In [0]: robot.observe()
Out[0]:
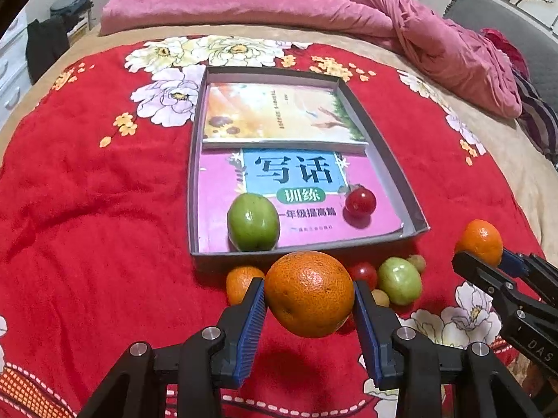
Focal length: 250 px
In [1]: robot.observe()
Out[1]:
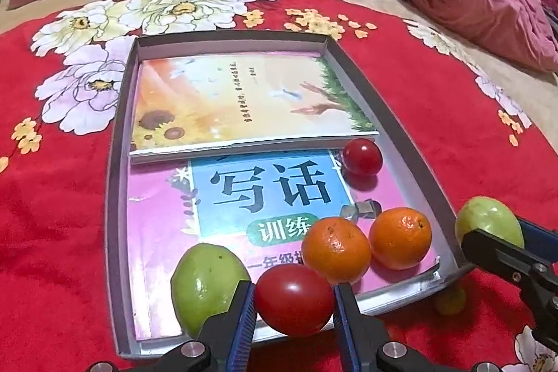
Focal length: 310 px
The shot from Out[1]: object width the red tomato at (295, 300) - 1.2 inches
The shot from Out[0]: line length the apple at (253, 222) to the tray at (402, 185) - 7.1 inches
